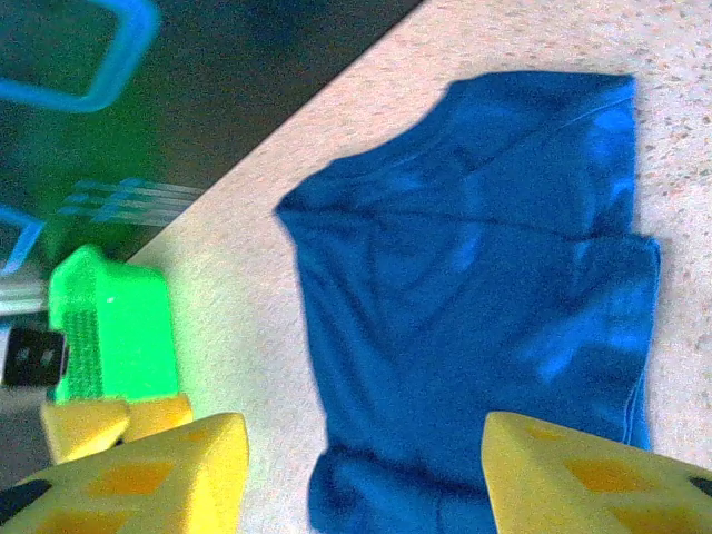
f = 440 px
**need to line the fingers up with the t-shirt located at (x=480, y=312), which way, left or right?**
I'd say right.

**What forward distance along the approach axis separates the fingertips from the t-shirt located at (x=480, y=312)?**
Around 0.17 metres to go.

